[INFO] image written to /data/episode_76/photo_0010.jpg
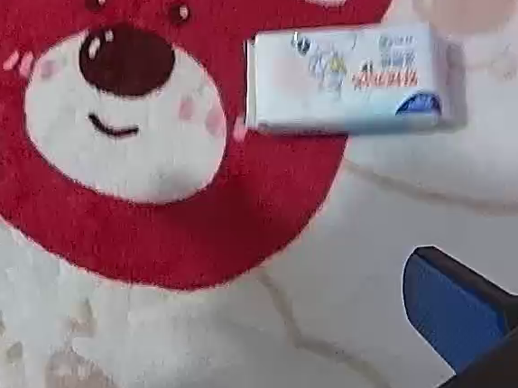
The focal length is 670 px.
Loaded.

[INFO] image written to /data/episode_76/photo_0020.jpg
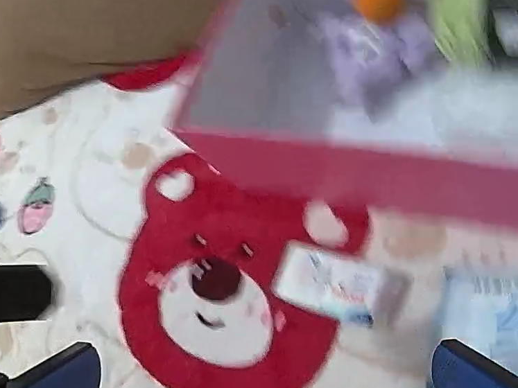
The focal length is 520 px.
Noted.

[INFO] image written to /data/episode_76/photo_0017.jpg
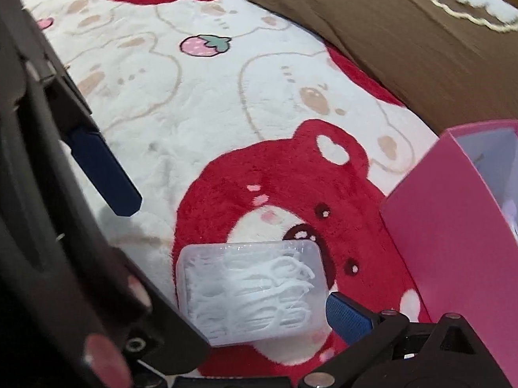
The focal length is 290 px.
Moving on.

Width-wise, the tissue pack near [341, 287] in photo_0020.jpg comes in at 4 centimeters.
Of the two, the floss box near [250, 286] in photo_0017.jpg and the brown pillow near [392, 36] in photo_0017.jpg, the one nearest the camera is the floss box.
